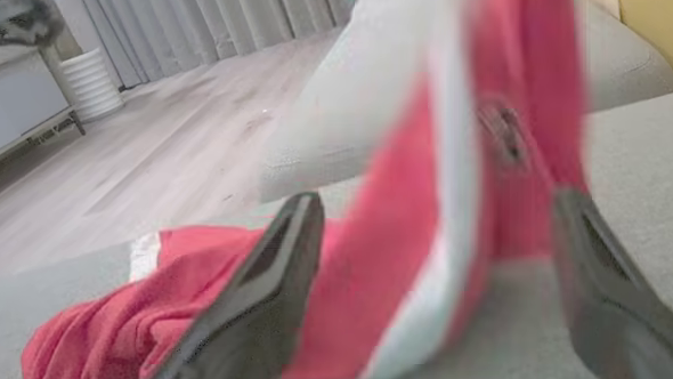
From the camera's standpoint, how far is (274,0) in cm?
381.2

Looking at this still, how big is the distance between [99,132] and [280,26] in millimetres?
1386

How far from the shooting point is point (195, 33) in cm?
400.0

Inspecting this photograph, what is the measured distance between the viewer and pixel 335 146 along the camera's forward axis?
28.13 inches

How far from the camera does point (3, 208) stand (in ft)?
7.880

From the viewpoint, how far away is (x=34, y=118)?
289.0cm

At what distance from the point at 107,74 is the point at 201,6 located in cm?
80.1

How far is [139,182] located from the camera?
6.851 feet

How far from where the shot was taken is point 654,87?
61.0cm

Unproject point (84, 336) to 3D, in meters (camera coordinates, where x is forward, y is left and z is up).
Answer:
(0.322, 0.130, -0.077)

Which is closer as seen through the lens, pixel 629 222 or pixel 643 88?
pixel 629 222

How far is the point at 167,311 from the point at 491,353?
16.0 centimetres

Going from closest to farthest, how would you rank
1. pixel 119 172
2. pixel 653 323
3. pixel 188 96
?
pixel 653 323 → pixel 119 172 → pixel 188 96

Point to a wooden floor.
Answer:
[177,140]

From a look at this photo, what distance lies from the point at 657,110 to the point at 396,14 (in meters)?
0.882

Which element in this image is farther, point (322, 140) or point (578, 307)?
point (322, 140)

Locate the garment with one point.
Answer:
(496,83)

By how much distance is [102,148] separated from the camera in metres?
2.761

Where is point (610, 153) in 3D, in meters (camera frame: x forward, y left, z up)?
(0.367, -0.190, 0.025)
